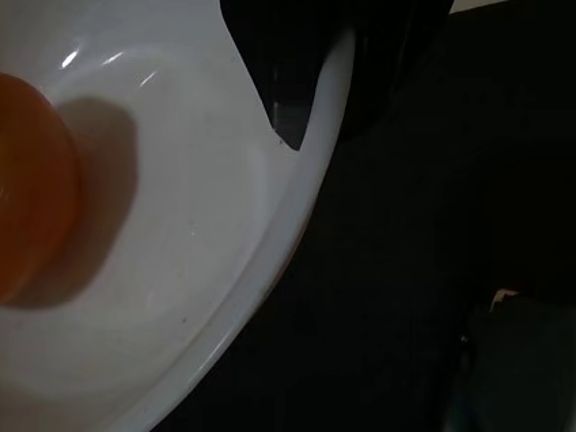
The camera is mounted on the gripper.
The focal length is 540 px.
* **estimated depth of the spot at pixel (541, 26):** 55.2cm.
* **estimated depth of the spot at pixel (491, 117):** 53.4cm.
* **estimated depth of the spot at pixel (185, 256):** 13.5cm.
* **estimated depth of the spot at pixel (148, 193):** 14.1cm.
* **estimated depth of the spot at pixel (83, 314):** 13.9cm.
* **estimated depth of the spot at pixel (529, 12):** 55.7cm.
